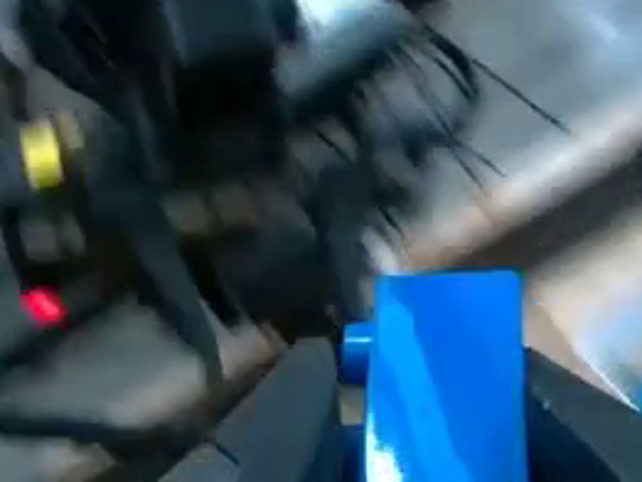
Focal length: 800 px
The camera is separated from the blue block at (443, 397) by 9.6 cm.
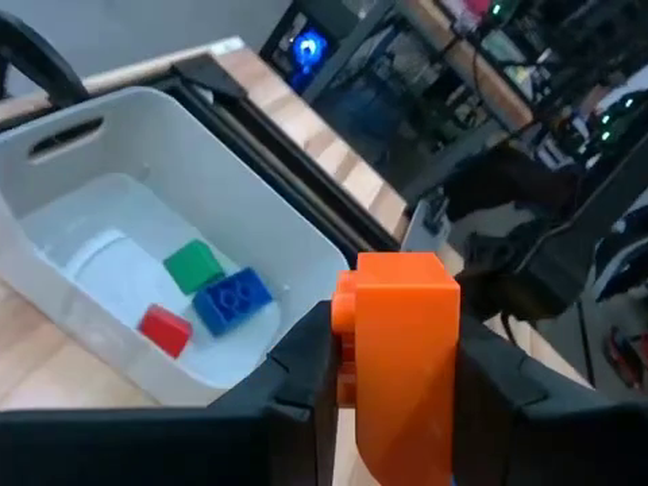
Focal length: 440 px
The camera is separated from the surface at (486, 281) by 41.5 cm.
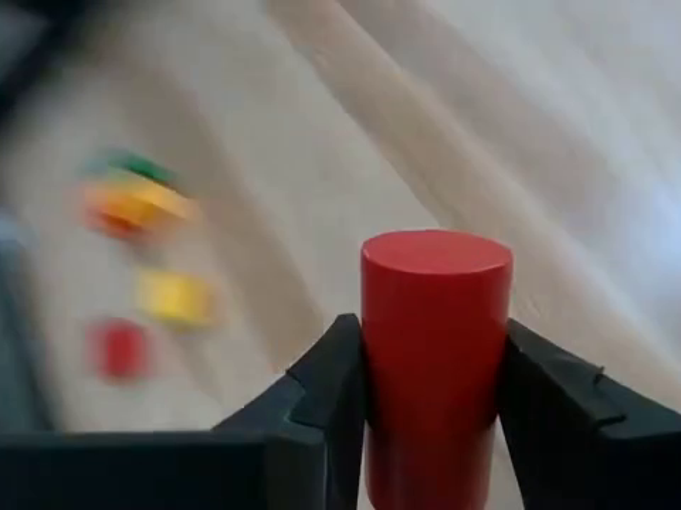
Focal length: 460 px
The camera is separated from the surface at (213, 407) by 30.5 cm.
